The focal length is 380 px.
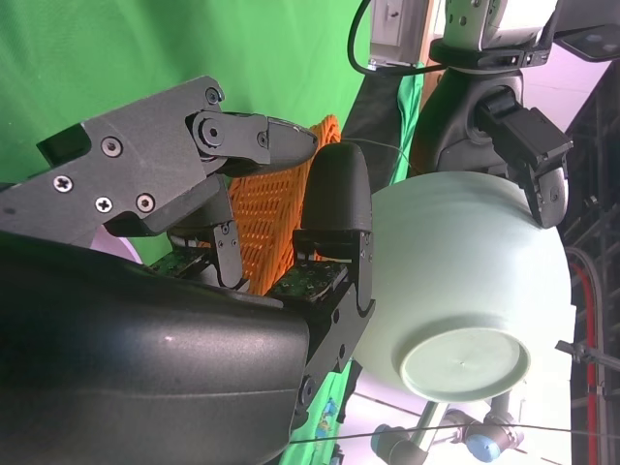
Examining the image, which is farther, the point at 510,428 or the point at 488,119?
the point at 510,428

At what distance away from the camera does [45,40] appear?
0.170 meters

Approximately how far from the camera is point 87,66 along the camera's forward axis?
0.633 ft

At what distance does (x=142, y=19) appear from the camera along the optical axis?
219 mm

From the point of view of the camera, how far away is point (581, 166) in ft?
13.618

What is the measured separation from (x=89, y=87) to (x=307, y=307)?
166 mm

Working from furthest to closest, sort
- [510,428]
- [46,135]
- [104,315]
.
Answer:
[510,428], [46,135], [104,315]

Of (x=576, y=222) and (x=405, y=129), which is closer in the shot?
(x=405, y=129)

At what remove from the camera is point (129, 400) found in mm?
61

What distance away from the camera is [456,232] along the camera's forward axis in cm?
26.4

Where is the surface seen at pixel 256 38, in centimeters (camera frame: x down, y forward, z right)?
(-18.2, 35.1, -5.5)

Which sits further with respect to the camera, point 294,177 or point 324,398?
point 324,398

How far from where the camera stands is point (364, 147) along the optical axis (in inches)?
42.01

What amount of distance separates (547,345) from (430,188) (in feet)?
0.482

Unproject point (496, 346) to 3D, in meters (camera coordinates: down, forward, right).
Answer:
(0.086, 0.278, 0.135)

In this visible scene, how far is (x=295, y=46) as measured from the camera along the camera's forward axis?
17.60 inches

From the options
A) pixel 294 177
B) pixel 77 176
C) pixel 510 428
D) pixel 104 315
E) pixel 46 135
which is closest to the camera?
pixel 104 315

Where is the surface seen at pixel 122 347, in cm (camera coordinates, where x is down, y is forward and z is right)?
(1.9, 6.1, -3.1)

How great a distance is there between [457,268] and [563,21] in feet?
0.697

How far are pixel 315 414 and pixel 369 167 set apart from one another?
2.084 ft

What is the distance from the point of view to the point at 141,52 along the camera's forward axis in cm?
22.5

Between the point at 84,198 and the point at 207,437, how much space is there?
5.8 cm
